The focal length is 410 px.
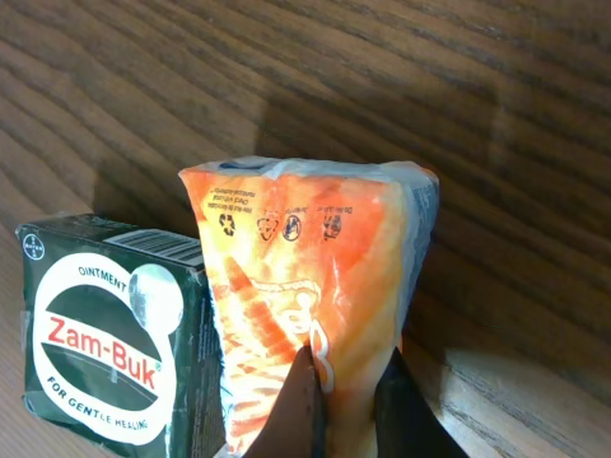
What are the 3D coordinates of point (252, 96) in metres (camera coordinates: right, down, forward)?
(-0.014, -0.036, 0.111)

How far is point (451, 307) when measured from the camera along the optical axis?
0.317 feet

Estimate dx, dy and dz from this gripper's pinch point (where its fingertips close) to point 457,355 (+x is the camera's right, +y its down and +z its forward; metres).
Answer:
(0.030, -0.004, 0.003)

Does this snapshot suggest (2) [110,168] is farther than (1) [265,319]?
Yes

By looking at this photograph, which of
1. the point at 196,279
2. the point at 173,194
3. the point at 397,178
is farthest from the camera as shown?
the point at 173,194

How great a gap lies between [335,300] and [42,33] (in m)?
0.14

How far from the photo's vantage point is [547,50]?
0.262ft

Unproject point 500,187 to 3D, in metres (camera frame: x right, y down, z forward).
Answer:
(0.043, -0.009, 0.088)

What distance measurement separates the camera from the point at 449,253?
95mm

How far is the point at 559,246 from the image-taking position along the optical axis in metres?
0.08

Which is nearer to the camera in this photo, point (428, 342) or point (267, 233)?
point (267, 233)

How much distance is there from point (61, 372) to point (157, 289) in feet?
0.16

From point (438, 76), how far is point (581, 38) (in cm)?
2.8

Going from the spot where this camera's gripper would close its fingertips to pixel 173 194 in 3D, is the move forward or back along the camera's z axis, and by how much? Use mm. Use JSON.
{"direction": "forward", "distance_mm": 34}

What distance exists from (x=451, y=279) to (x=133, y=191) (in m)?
0.10

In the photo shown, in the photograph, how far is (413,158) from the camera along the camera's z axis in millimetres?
95

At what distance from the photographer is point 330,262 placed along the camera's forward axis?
2.87 inches

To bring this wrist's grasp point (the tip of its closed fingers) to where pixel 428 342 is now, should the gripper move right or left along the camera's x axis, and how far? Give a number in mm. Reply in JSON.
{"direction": "right", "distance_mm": 24}

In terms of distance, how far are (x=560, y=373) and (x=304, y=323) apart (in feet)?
0.20

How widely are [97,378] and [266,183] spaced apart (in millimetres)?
85

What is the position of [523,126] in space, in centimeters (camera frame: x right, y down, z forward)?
(4.6, -2.2, 8.4)

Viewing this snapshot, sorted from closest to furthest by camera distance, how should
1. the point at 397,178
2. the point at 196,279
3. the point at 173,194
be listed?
the point at 397,178
the point at 196,279
the point at 173,194

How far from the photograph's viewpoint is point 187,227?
0.421ft

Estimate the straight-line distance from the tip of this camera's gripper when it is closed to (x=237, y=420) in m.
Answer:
0.03

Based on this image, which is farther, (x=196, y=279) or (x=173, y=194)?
(x=173, y=194)

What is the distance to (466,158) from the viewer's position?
9.0cm

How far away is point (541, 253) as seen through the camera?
8.6cm
